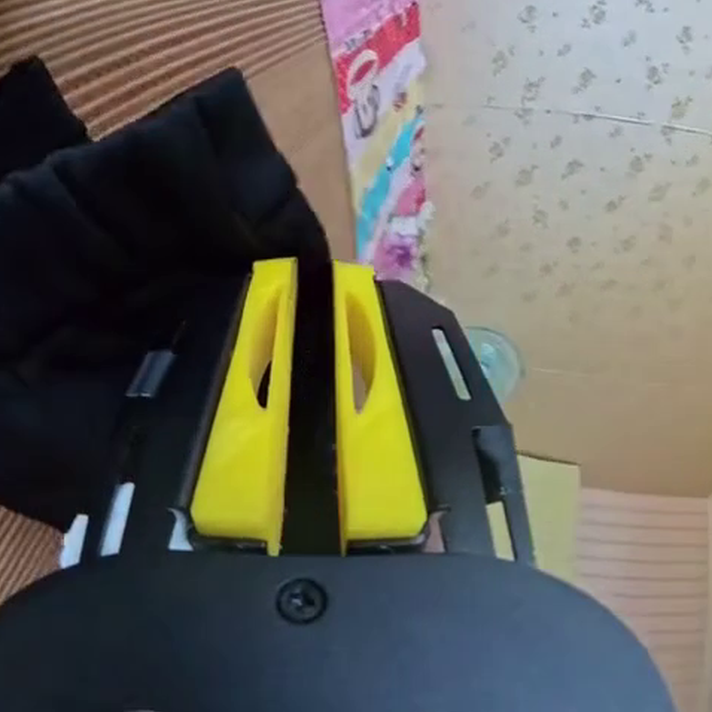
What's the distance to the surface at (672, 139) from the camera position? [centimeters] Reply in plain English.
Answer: The distance between the lens and the surface at (672, 139) is 109 cm.
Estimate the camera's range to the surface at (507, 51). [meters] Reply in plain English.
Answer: The camera is separated from the surface at (507, 51) by 1.05 m.
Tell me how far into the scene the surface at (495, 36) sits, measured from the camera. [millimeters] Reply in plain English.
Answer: The estimated depth of the surface at (495, 36) from the camera is 1026 mm.
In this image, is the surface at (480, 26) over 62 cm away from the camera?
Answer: Yes
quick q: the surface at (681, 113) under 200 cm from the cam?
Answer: Yes
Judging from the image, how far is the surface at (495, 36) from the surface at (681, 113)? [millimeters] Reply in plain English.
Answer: A string stretched from the surface at (495, 36) to the surface at (681, 113) would measure 694 mm.
